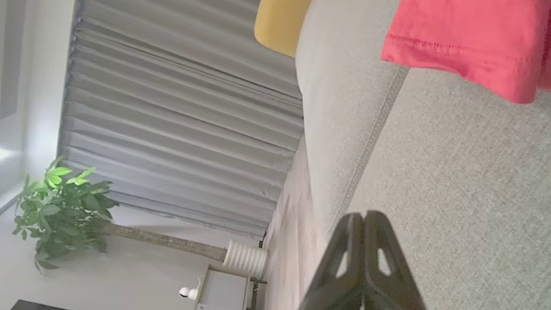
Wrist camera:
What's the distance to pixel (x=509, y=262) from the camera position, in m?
about 0.157 meters

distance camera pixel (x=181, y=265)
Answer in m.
about 3.744 meters

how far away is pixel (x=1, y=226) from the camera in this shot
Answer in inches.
about 144.0 inches

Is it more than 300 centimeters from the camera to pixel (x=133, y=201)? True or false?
true

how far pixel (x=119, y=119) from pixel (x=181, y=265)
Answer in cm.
about 144.8 centimeters

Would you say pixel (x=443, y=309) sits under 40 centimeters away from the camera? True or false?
true

